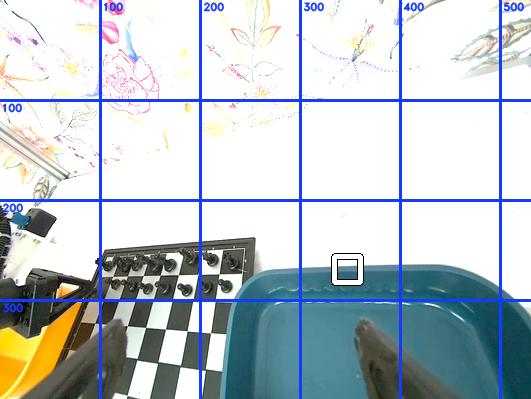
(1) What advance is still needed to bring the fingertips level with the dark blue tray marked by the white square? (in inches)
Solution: 4.6 inches more.
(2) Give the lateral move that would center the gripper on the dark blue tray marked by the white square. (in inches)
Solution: Looks like 4.4 inches to the right.
